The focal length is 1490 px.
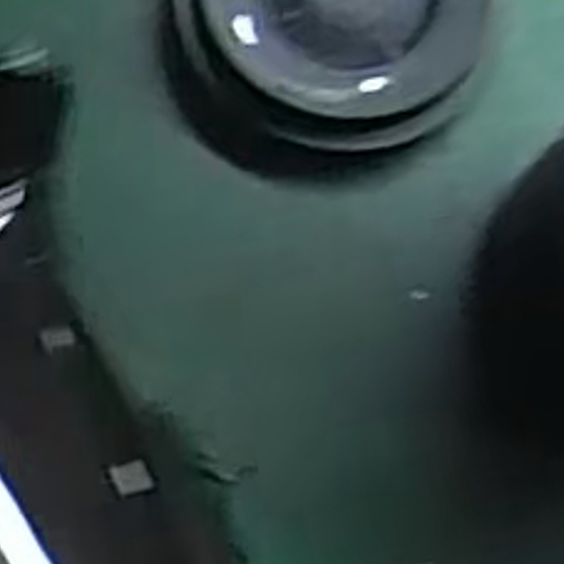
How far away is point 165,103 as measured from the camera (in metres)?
0.553

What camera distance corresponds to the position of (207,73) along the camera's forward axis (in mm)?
552

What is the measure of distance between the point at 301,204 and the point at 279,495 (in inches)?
4.22

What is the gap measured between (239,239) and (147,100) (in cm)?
6.2

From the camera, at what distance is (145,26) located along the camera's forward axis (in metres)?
0.552

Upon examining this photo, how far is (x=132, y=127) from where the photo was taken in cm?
54.9

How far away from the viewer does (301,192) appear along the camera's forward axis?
55.9cm

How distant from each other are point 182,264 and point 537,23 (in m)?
0.166

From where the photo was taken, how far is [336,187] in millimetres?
560

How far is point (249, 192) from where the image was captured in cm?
55.7

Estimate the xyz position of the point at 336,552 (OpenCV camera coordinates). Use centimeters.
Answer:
(1.9, 9.8, 54.6)

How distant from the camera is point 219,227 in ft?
1.819

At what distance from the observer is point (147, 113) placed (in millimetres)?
551

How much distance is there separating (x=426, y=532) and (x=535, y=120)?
6.27 inches

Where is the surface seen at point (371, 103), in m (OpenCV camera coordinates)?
(0.033, -0.066, 0.558)

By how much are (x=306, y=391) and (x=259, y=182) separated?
0.079 metres

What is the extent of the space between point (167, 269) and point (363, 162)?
8.3cm

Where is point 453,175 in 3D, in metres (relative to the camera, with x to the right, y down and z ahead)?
(0.063, -0.040, 0.563)
